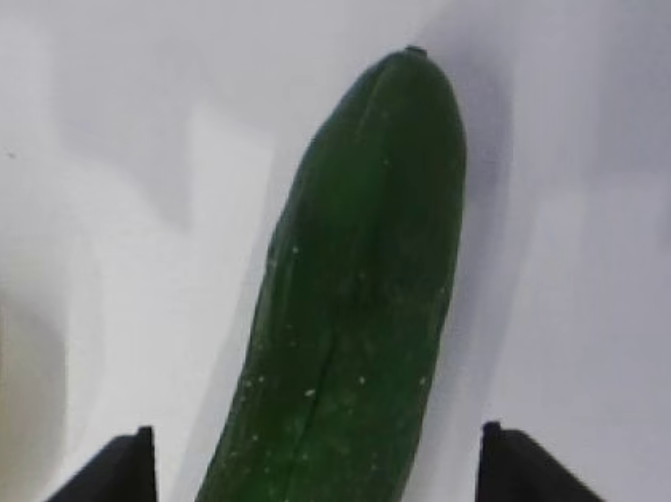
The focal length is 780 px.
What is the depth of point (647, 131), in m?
0.177
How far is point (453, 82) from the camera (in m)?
0.178
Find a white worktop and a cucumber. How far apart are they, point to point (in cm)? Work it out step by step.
White worktop: pixel (667, 207), depth ≈ 17.9 cm
Cucumber: pixel (332, 445), depth ≈ 14.9 cm
Gap across the image ≈ 9.1 cm
Depth gap = 17.9 - 14.9 = 3.0 cm
Straight-line distance = √(gap across the image² + depth gap²) = √(9.1² + 3.0²) = 9.6 cm
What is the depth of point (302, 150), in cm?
18.0
